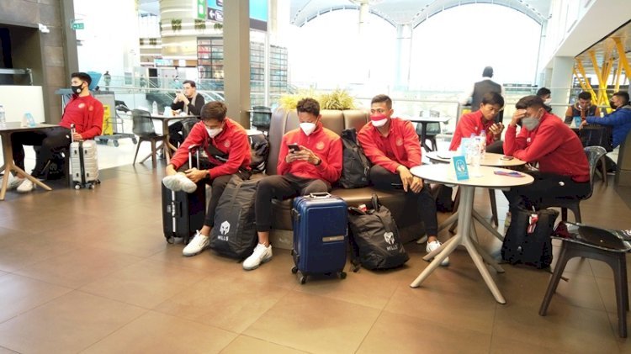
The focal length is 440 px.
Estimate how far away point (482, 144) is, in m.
3.464
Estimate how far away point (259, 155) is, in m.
4.324
